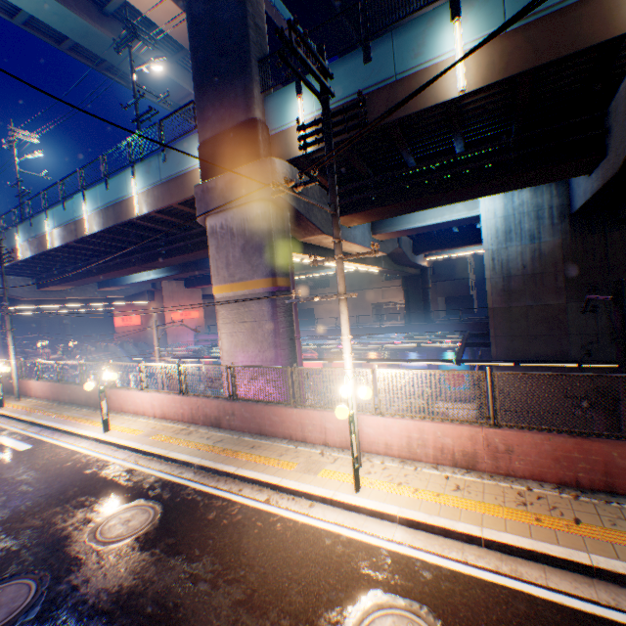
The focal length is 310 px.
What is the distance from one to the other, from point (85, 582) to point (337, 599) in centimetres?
418

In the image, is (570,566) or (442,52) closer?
(570,566)

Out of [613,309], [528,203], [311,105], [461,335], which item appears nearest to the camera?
[613,309]

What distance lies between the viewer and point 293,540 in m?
5.66

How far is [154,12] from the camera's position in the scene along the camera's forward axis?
1953 centimetres

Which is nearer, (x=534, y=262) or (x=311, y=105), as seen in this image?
(x=311, y=105)

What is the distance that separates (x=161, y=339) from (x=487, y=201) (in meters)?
40.7

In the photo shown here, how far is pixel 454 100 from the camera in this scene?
8.74m

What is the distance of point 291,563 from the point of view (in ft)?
16.9

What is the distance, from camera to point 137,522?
21.5 feet

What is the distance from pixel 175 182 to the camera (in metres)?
14.5

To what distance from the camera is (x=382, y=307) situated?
52.7m

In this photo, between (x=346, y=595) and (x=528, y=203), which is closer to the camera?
(x=346, y=595)

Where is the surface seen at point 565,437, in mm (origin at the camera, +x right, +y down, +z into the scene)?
(4885, 2409, 6047)

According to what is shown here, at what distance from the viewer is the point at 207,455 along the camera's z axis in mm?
8914

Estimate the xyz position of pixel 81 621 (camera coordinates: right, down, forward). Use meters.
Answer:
(-3.31, 4.42, 4.48)

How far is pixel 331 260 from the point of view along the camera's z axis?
25.3 feet

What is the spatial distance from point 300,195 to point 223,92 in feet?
29.3

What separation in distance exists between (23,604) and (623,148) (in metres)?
16.1

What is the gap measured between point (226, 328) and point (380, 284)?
42838mm

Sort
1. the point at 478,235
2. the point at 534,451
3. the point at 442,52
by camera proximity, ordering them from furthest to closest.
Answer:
1. the point at 478,235
2. the point at 442,52
3. the point at 534,451

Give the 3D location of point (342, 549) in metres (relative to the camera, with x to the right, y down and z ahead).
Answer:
(0.51, 4.04, 5.36)

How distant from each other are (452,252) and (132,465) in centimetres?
3196
